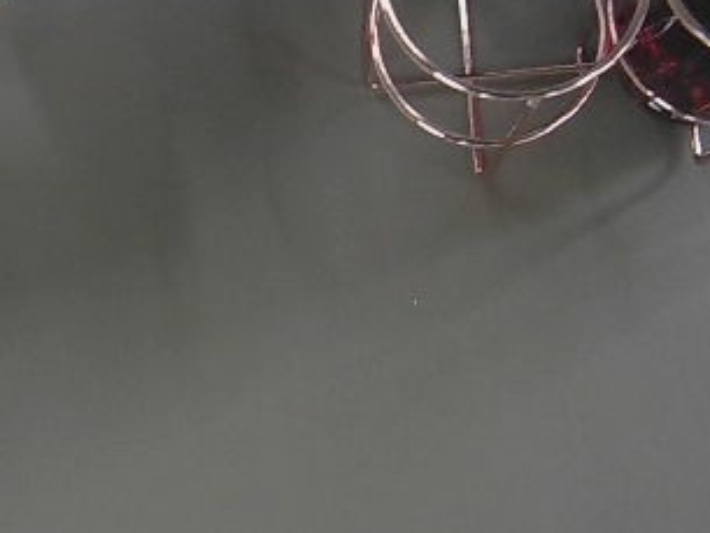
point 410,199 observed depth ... 44 cm
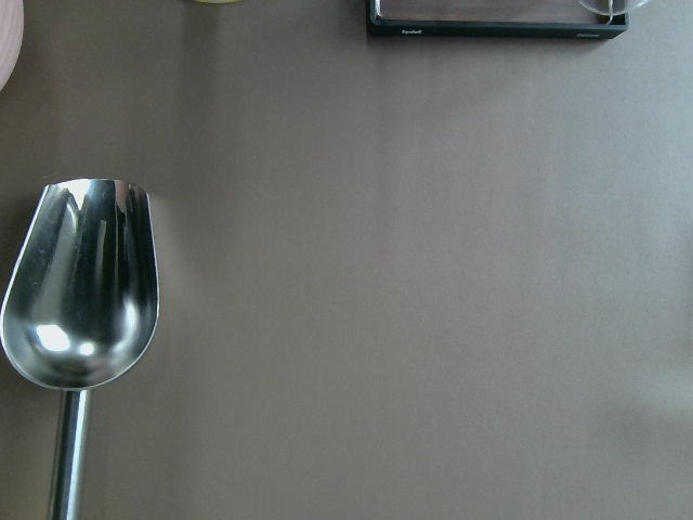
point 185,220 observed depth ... 37 cm
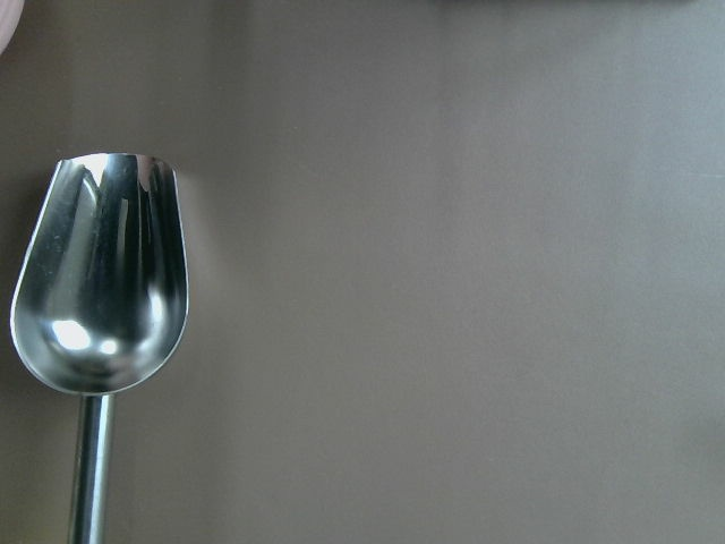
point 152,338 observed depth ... 32 cm
